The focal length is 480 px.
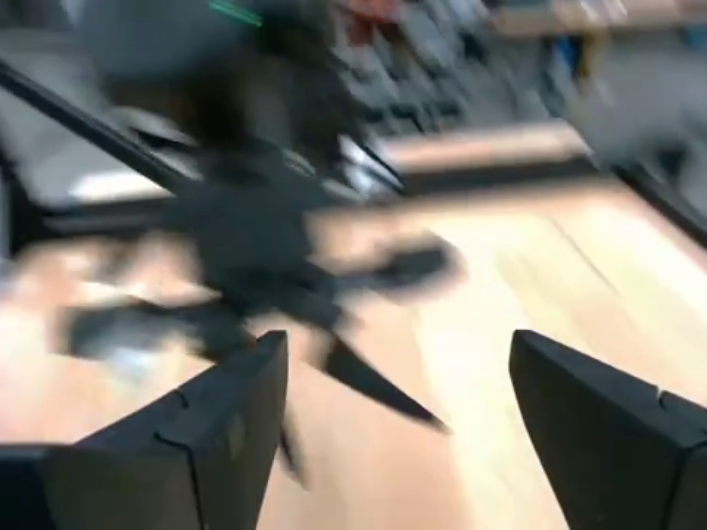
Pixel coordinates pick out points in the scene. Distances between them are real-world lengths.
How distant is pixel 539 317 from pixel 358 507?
0.730 feet

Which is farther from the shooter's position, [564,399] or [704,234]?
[704,234]

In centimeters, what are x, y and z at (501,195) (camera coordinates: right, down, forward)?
(18.1, -8.5, 58.5)

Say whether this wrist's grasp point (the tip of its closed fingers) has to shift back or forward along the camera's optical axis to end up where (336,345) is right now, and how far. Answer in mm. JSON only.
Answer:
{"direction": "forward", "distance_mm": 107}

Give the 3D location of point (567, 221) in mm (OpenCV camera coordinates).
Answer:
(236, -48, 525)

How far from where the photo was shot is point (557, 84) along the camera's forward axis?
247.1cm

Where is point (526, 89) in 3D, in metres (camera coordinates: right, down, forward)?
(0.812, -0.825, 2.237)

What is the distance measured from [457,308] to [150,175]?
362 mm

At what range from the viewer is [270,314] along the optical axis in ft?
0.675

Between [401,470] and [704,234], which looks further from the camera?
[704,234]

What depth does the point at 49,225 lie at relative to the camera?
22.09 inches

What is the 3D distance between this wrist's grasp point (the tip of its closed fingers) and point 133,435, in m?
0.062

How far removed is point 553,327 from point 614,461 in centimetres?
35.0

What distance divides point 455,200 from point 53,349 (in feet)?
1.472

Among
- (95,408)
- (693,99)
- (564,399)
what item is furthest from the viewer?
(693,99)

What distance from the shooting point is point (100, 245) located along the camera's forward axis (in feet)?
1.816

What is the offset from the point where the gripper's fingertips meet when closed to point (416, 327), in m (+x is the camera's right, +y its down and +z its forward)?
(0.043, 0.034, 0.298)

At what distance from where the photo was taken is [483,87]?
2833mm

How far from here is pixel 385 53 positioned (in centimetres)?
201.0

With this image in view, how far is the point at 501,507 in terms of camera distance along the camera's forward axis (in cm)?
27.8

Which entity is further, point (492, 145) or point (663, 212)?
point (492, 145)

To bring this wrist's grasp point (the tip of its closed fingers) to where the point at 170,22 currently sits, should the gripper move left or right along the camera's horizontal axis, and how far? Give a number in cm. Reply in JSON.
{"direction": "left", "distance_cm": 7.0}

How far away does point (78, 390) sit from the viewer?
0.376 metres

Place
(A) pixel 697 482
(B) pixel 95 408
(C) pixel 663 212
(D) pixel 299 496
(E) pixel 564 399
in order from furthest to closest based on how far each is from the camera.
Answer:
(C) pixel 663 212, (B) pixel 95 408, (D) pixel 299 496, (E) pixel 564 399, (A) pixel 697 482

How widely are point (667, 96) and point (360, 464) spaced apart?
3146 mm

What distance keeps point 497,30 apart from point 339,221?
167.4 cm

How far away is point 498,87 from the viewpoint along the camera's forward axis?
2823 millimetres
